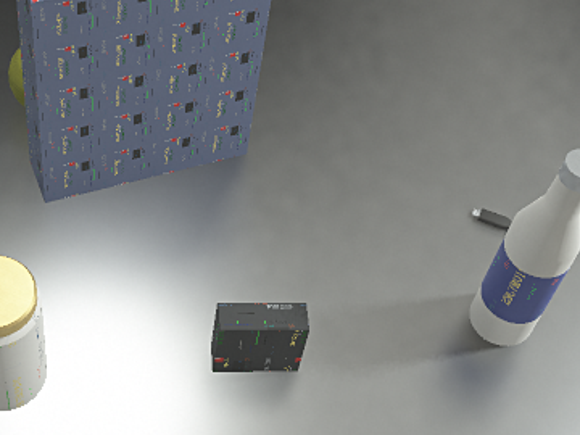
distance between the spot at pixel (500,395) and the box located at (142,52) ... 44.0 cm
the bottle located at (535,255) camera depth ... 95.7 cm
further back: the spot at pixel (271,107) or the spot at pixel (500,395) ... the spot at pixel (271,107)
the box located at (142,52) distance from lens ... 98.0 cm
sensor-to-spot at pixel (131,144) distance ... 107.4 cm
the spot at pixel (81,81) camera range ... 97.8 cm
